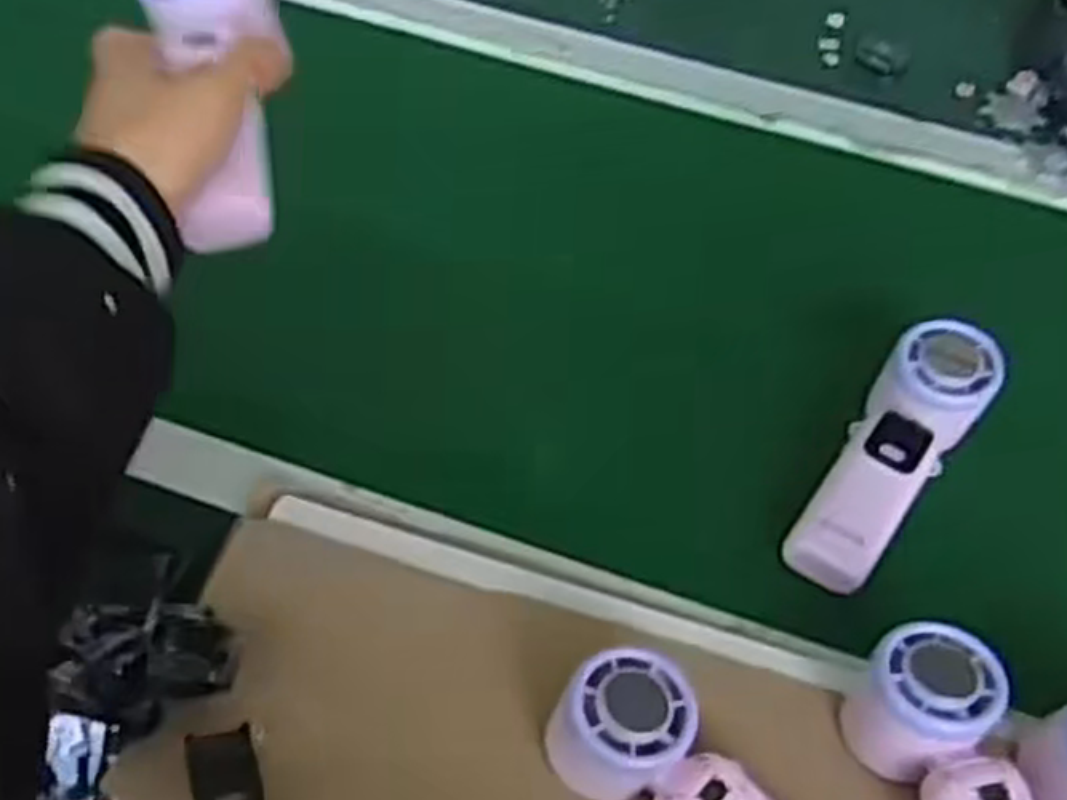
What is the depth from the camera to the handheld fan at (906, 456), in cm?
61.6
